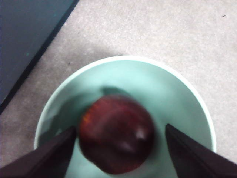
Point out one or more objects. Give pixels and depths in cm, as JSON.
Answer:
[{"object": "plum", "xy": [116, 139], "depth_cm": 10.7}, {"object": "pale green bowl", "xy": [122, 59], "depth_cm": 12.2}]

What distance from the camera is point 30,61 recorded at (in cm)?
16.9

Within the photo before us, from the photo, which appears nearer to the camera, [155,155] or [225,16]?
[155,155]

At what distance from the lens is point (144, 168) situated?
0.153 m

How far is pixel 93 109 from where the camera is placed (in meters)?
0.118

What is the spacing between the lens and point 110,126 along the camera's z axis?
4.29 inches

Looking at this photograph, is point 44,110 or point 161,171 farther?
point 161,171

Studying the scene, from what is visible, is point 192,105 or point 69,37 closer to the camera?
point 192,105

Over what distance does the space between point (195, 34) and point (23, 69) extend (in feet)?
0.603

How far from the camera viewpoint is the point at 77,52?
0.178m

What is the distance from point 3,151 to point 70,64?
0.105m

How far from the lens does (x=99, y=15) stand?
18.4cm

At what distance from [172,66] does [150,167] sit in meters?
0.102

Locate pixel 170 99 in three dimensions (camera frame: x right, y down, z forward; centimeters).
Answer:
(4.2, 0.8, 14.3)

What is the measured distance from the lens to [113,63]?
0.414 ft

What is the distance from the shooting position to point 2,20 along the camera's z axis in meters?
0.176

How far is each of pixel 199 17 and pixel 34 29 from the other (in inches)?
7.08

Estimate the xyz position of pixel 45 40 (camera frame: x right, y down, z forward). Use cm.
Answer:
(-7.7, -4.9, 17.2)
